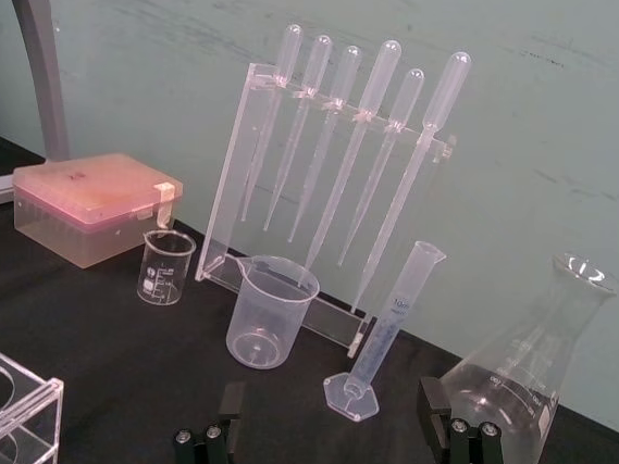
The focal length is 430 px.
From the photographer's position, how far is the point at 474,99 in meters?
0.560

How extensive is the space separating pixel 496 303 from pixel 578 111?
0.914 feet

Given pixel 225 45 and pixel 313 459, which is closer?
pixel 313 459

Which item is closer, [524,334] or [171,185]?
[524,334]

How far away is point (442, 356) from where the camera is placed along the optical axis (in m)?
0.394

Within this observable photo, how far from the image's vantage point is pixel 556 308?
0.262 metres

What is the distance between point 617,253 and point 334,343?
0.433 m

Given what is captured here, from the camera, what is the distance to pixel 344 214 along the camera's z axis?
0.632 m

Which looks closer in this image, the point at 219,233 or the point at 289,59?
the point at 289,59

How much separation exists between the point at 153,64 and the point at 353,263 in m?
0.458

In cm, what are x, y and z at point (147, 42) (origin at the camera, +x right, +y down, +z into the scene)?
(-26.3, -30.7, 69.7)

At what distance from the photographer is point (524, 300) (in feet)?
2.004

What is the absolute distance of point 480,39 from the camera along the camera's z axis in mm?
539

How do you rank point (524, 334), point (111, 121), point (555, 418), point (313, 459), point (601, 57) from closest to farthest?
point (313, 459) < point (524, 334) < point (555, 418) < point (601, 57) < point (111, 121)

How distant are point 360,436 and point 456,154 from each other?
42.4 centimetres

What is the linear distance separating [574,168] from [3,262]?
620mm

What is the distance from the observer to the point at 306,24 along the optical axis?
1.989ft

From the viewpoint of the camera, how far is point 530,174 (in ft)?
1.845

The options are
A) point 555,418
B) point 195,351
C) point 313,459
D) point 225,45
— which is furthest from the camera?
point 225,45

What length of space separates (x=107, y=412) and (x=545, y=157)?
0.558m

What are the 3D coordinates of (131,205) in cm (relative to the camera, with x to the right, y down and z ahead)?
(-15.1, -2.2, 36.1)

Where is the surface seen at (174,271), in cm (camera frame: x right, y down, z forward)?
(-10.2, 3.0, 32.2)

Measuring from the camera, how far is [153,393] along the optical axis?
10.28 inches
